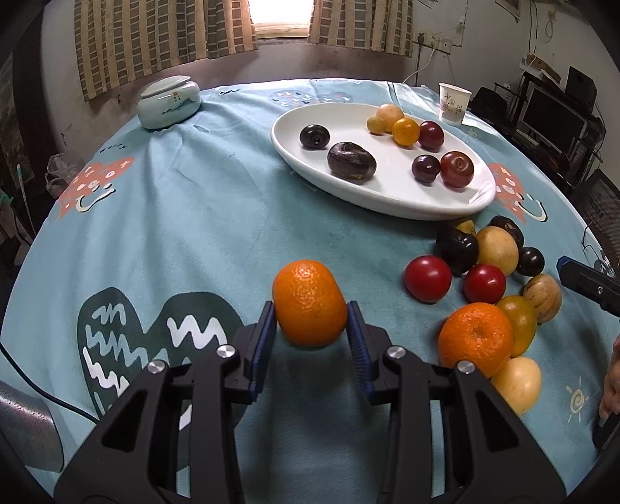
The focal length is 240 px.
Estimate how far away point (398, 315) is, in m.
0.138
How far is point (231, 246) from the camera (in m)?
0.169
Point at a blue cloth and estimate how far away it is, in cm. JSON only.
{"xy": [186, 217], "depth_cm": 18.7}
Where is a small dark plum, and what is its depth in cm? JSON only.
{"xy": [314, 136], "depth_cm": 23.5}
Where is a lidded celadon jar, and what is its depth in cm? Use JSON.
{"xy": [169, 101], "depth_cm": 31.6}
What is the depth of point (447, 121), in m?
0.386
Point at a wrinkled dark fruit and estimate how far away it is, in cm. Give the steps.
Position in the image: (352, 161)
Opposite edges: (328, 152), (374, 173)
Span in the image = sqrt((374 - 328)^2 + (173 - 152)^2) = 51 px
Physical span ≈ 4.5 cm
Depth = focal length * physical span / span in the image = 240 * 4.5 / 51 = 21.2 cm
